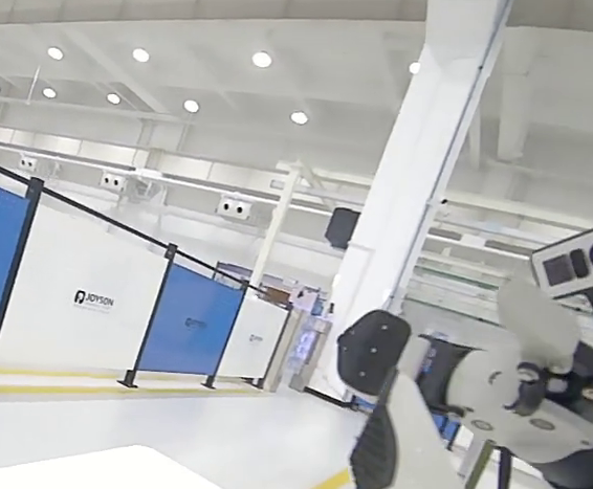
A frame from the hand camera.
From where the picture was taken, the surface at (572,1) is about 616 centimetres away.
From the viewpoint of this photo, the surface at (96,116) is 854 centimetres away.
A straight line from the surface at (94,153) to the surface at (183,210) would be 183 centimetres long.
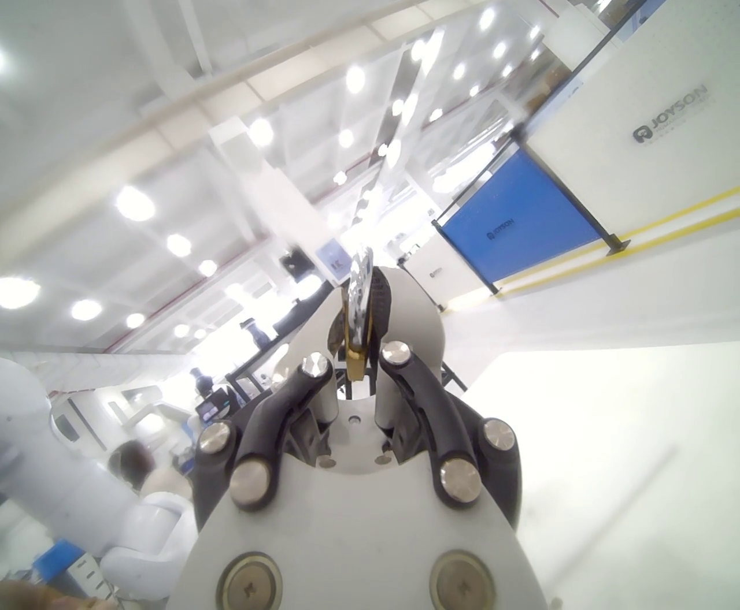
From where the picture was taken, the surface at (183,201) is about 362 centimetres away.
From the viewpoint of this photo, the padlock at pixel (354,353) is 14 centimetres away.
A straight line from the padlock at pixel (354,353) to the surface at (361,33) would be 429 centimetres long.
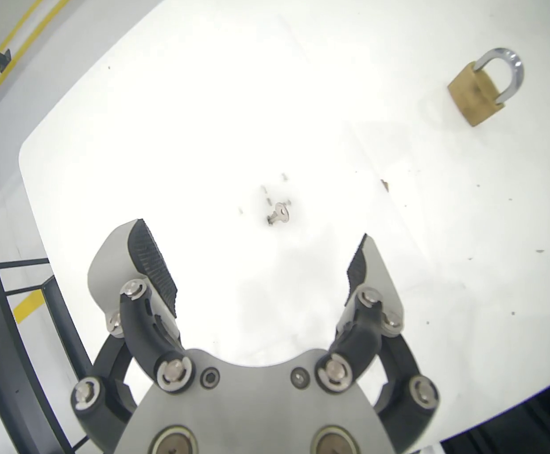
From where the picture was taken, the surface at (169,249) is about 25 centimetres away.
From the viewpoint of this photo, the lock at pixel (477,96) is 17 centimetres away.
A straight line from the lock at pixel (477,96) to the table at pixel (193,103) would be 28 centimetres long.
